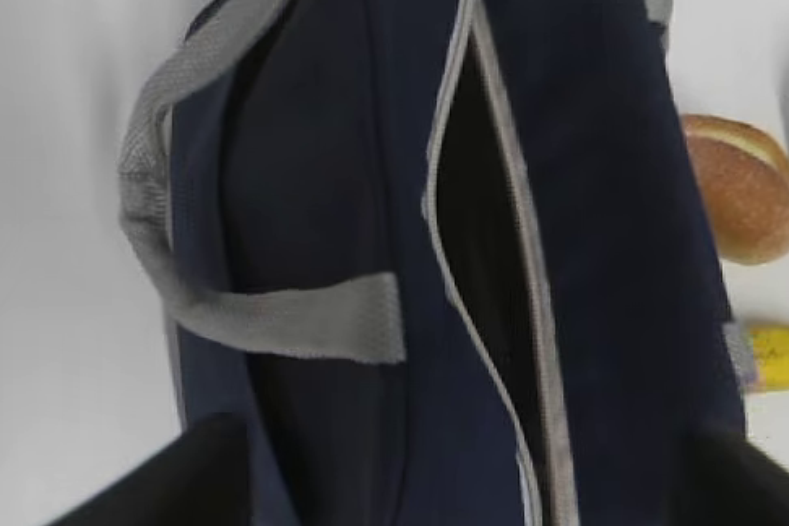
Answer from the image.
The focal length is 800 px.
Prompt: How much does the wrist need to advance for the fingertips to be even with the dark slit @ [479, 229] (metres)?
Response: Still 0.061m.

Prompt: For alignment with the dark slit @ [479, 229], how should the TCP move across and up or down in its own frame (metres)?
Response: Go 0.003m right and 0.023m up.

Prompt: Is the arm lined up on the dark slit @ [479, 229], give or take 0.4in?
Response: no

